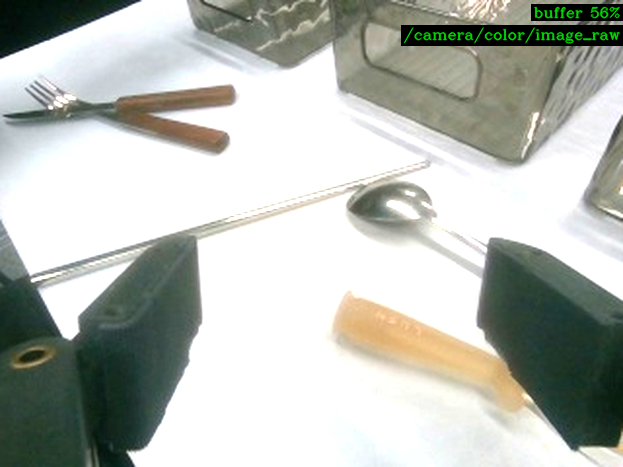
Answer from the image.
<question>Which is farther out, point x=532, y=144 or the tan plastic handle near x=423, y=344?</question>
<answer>Point x=532, y=144.</answer>
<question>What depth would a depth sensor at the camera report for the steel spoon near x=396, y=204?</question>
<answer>0.231 meters.</answer>
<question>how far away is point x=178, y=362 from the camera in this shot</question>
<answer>0.087 meters.</answer>
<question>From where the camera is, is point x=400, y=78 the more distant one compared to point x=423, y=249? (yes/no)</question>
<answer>Yes.</answer>
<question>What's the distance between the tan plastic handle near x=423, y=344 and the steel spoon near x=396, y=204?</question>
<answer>0.084 meters.</answer>
